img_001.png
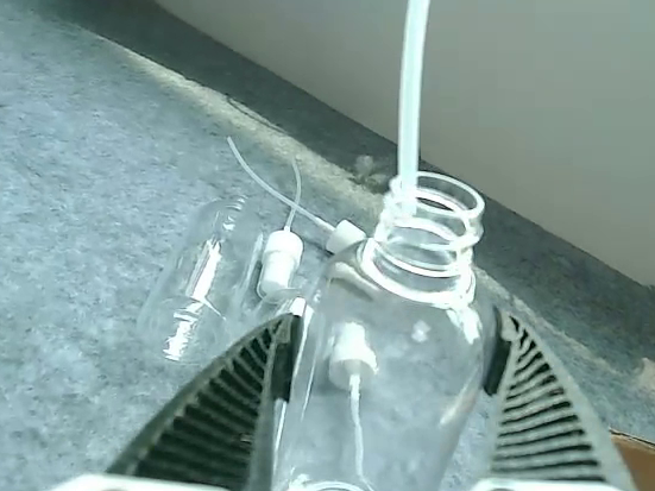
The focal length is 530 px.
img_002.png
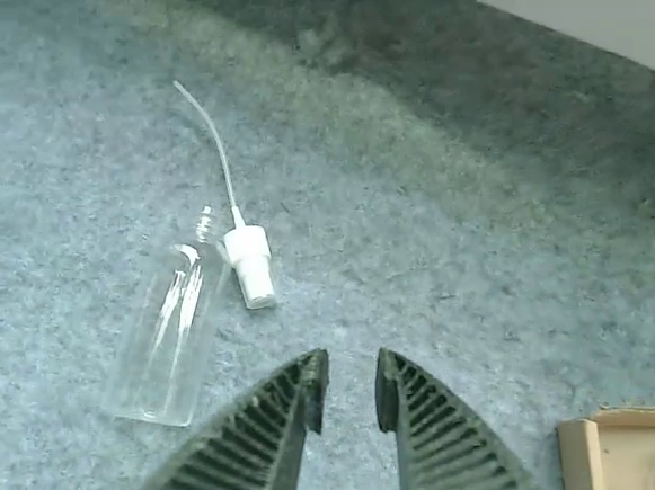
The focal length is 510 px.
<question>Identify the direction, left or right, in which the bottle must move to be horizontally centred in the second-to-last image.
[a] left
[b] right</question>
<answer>b</answer>
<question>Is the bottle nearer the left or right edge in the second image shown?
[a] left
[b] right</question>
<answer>a</answer>
